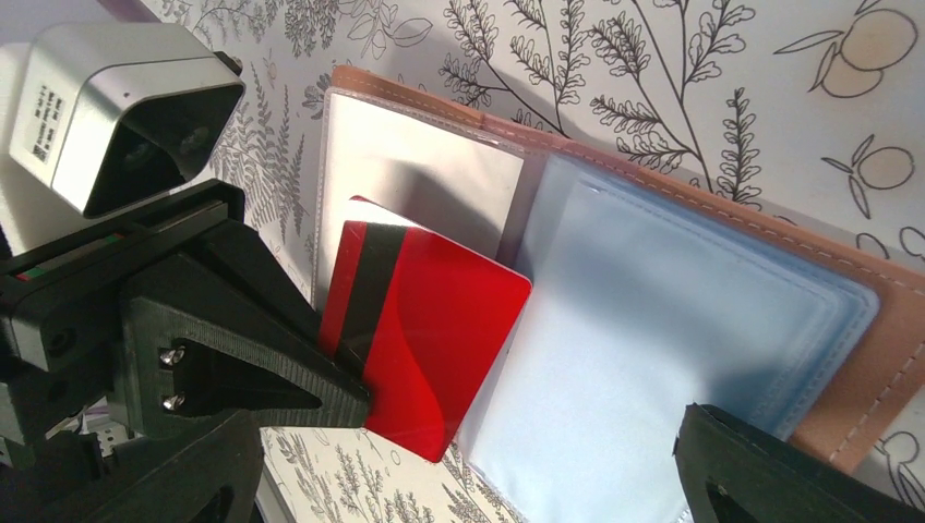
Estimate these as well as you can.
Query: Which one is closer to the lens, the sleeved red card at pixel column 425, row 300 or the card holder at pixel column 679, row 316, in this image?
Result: the card holder
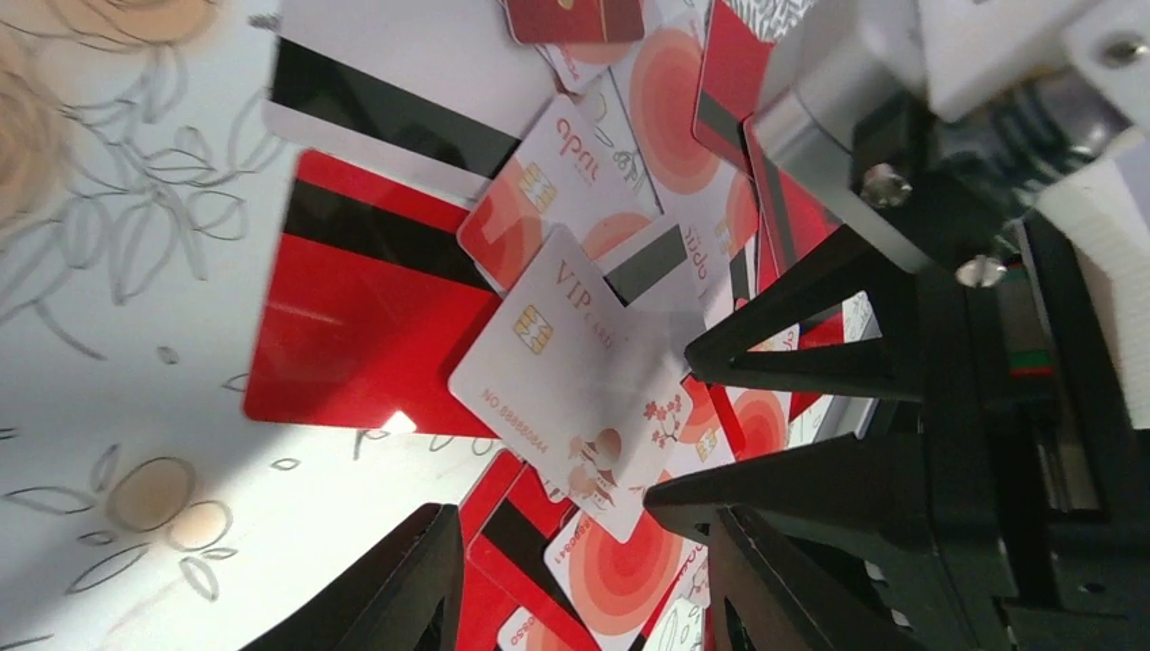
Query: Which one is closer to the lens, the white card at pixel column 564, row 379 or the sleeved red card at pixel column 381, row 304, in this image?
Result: the sleeved red card
